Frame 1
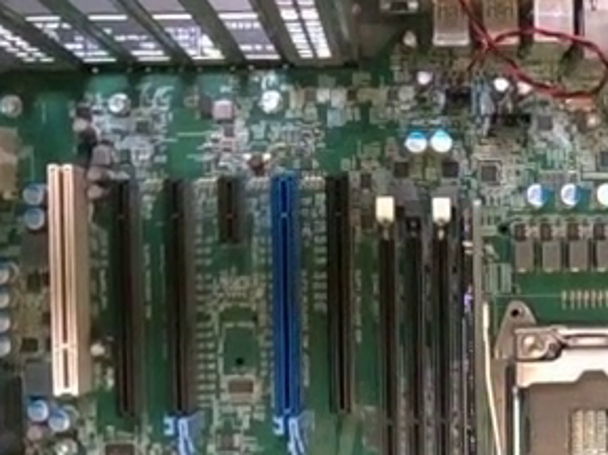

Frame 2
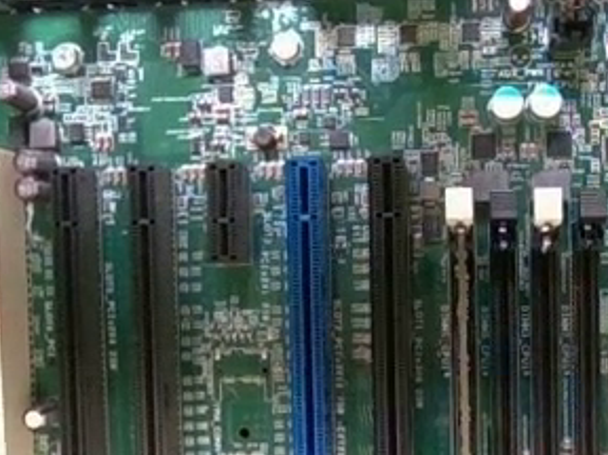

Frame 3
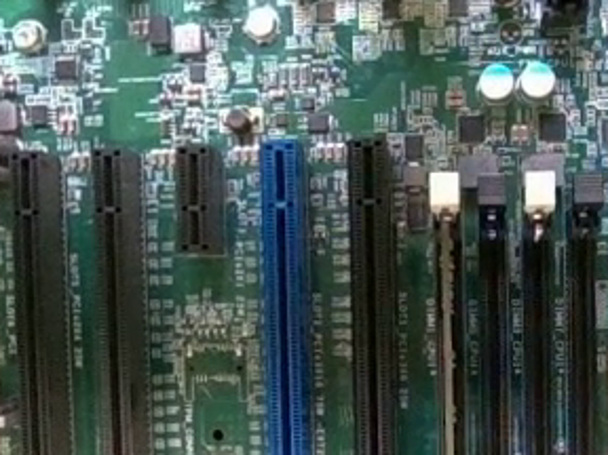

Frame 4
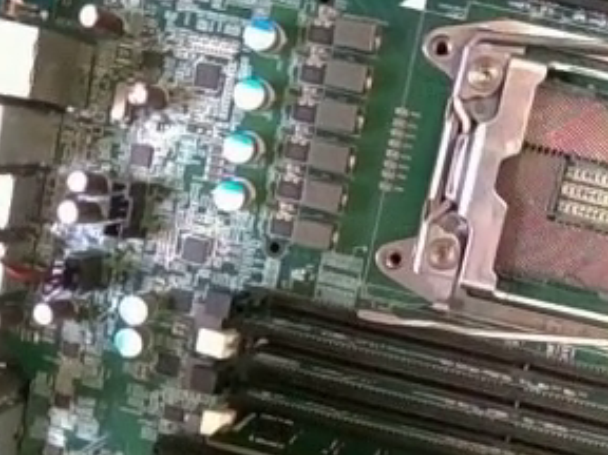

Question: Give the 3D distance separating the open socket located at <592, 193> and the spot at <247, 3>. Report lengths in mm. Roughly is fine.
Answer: 101

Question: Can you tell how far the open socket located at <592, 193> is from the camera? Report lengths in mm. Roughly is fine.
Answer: 206

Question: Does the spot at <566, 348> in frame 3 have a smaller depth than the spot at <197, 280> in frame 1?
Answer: Yep

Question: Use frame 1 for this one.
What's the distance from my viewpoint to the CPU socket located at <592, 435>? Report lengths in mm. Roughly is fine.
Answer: 302

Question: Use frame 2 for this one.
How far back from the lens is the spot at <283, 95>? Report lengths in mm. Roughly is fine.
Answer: 221

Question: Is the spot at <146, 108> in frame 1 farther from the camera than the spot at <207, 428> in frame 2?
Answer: Yep

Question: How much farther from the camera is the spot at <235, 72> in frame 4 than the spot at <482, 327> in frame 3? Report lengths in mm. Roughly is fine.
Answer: 37

